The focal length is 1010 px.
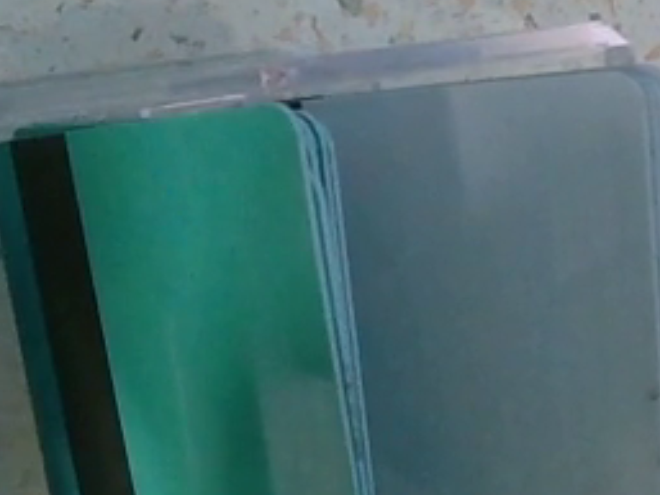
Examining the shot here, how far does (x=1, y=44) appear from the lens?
141 millimetres

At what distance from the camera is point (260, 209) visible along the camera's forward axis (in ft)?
0.287

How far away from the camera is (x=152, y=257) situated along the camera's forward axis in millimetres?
96

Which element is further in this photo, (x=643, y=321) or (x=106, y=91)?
(x=106, y=91)

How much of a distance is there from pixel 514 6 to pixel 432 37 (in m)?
0.014

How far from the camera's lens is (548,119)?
89 mm

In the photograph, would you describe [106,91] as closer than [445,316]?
No

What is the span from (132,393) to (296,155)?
3.3cm

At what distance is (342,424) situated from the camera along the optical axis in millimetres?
86

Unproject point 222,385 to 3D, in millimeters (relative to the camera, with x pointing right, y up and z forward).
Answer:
(-10, -13, 94)

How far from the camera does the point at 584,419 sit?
9.1 cm

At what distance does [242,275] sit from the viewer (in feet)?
0.295

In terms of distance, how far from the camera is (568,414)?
0.299ft

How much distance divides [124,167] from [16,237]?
0.061 feet

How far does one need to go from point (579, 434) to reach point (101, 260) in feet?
0.161

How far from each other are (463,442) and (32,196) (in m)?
0.051

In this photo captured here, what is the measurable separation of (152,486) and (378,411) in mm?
26

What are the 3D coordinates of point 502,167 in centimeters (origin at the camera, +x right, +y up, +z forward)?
(1.5, 0.7, 9.0)

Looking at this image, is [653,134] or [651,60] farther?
[651,60]

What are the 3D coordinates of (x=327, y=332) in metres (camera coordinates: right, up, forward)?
(0.000, -0.007, 0.085)

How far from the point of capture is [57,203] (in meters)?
0.103
